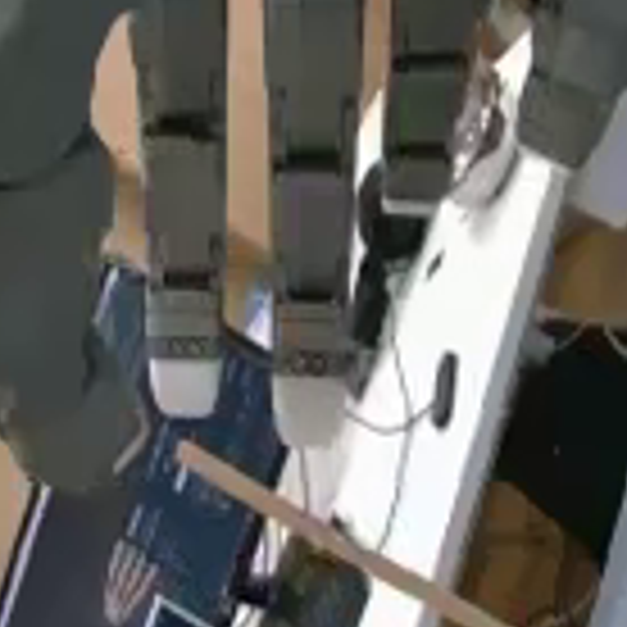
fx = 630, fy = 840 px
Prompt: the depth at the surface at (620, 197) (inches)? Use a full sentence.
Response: The surface at (620, 197) lies at roughly 25.7 in from the camera.

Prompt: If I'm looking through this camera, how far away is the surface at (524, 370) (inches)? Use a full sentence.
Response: Seen from the camera, the surface at (524, 370) lies at a depth of 40.9 in.

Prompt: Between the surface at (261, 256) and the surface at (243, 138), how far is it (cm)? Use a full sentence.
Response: The direct distance between the surface at (243, 138) and the surface at (261, 256) works out to 36.6 cm.

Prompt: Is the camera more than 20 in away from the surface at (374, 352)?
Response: yes

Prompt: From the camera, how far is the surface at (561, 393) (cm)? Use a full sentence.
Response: The estimated depth of the surface at (561, 393) from the camera is 92.3 cm.

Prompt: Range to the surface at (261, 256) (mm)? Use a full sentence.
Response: From the viewpoint of this photo, the surface at (261, 256) is 2511 mm away.

